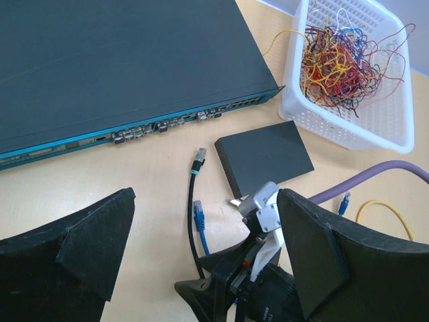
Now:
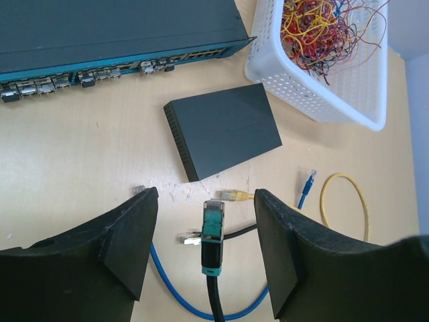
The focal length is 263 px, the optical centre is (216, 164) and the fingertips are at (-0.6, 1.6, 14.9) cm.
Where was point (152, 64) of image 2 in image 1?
[205, 113]
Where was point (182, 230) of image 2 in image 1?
[229, 239]
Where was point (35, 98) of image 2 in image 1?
[131, 141]
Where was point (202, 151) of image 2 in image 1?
[245, 174]
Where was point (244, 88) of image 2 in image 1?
[278, 125]
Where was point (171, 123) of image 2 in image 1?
[220, 154]
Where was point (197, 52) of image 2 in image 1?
[238, 102]
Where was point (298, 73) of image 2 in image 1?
[319, 111]
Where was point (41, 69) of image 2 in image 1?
[137, 122]
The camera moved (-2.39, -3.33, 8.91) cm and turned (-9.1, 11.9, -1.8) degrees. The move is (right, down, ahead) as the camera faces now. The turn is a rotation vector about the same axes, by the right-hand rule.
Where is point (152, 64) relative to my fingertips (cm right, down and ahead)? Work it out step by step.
Match in image 1: (205, 113)
Lens distortion: small
Corrected for the turn = (205, 113) rotated by (9.1, -11.9, 1.8) degrees = (149, 64)
Shift in x = 149 - 152 = -3 px, too small to triangulate
Depth by eye ~ 29.7 cm
Right of the camera = (x - centre x) * depth / focal length = (152 - 216) * 29.7 / 263 = -7.2 cm
Down from the camera = (y - centre y) * depth / focal length = (64 - 164) * 29.7 / 263 = -11.3 cm
From the fingertips = (right, down, depth) - fingertips = (-7.2, -11.3, 29.7) - (-0.6, 1.6, 14.9) = (-6.6, -12.9, 14.8) cm
Between the fingers? no
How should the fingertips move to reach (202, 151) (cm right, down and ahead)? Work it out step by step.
Match in image 1: (245, 174)
Lens distortion: small
Corrected for the turn = (245, 174) rotated by (9.1, -11.9, 1.8) degrees = (190, 132)
Shift in y = 132 - 151 = -19 px
Pixels from centre = 132 - 164 = -32 px
Depth = (focal length * move down - pixels from centre * move ahead) / shift = (263 * (-3.33) - (-32) * 8.91) / (-19) = (-875.79 - (-285.12)) / (-19) = -590.67 / (-19) = 31.1 cm
Right of the camera = (x - centre x) * depth / focal length = (202 - 216) * 31.1 / 263 = -1.7 cm
Down from the camera = (y - centre y) * depth / focal length = (151 - 164) * 31.1 / 263 = -1.5 cm
From the fingertips = (right, down, depth) - fingertips = (-1.7, -1.5, 31.1) - (-0.6, 1.6, 14.9) = (-1.1, -3.1, 16.2) cm
Between the fingers? no
